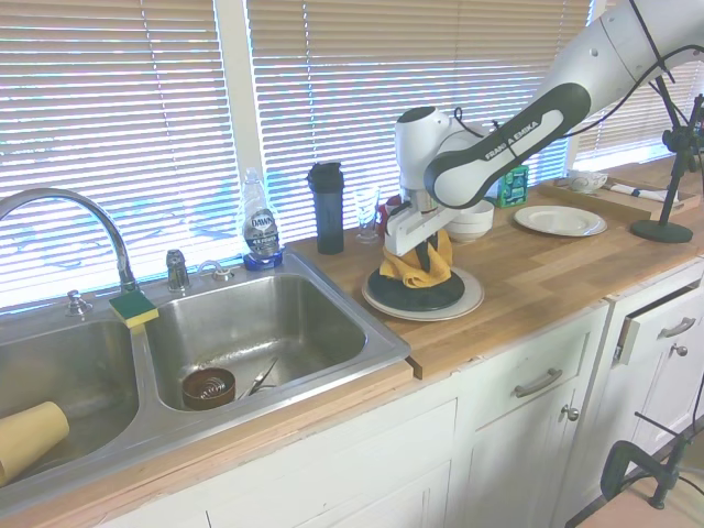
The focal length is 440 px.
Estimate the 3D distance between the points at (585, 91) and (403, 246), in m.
0.40
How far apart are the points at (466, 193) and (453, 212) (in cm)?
24.3
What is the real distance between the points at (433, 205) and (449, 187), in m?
0.15
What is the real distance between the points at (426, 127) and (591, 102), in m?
0.25
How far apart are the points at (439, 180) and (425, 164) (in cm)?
9.9
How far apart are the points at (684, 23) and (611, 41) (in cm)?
7.5
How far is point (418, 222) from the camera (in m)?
0.85
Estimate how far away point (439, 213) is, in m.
0.88
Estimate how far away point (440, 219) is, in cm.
89.3
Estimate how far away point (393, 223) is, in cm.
82.3
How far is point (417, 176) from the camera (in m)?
0.79
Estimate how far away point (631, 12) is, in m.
0.54
